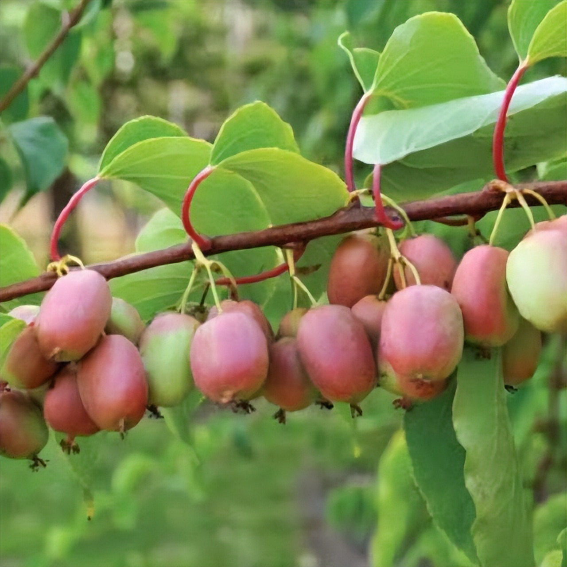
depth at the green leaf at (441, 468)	34cm.
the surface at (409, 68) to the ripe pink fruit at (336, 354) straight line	8cm.
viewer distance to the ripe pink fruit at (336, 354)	30cm.
